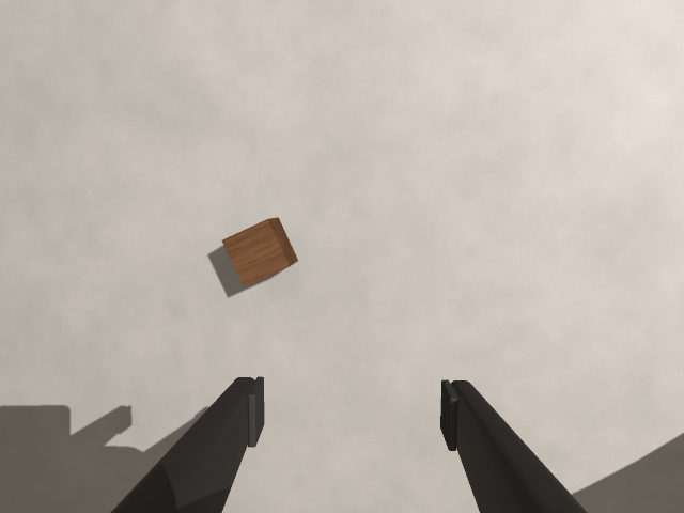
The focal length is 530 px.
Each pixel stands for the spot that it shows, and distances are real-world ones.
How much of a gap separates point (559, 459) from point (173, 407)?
29.0cm

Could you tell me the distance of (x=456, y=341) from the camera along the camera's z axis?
38.6cm

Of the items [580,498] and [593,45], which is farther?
[580,498]

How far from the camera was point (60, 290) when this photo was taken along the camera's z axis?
16.11 inches

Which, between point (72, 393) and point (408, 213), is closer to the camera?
point (408, 213)

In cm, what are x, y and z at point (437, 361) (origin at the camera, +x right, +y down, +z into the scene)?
(7.0, 7.7, 38.9)

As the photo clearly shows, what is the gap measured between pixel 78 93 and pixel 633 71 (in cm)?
39.0

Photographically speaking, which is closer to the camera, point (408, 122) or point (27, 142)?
point (408, 122)

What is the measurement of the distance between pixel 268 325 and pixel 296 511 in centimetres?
14.7

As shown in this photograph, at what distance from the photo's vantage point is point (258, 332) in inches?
15.69

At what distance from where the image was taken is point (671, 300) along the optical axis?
0.369m

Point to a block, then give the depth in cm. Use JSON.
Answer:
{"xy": [260, 251], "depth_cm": 35.6}

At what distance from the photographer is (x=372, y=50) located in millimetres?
370

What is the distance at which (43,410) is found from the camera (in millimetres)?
421

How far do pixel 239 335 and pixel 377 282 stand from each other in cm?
11.1

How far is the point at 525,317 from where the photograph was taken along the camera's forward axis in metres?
0.380

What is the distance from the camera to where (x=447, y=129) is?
0.371 m

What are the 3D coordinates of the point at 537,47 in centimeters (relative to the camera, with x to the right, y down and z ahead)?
(13.2, -14.1, 36.0)
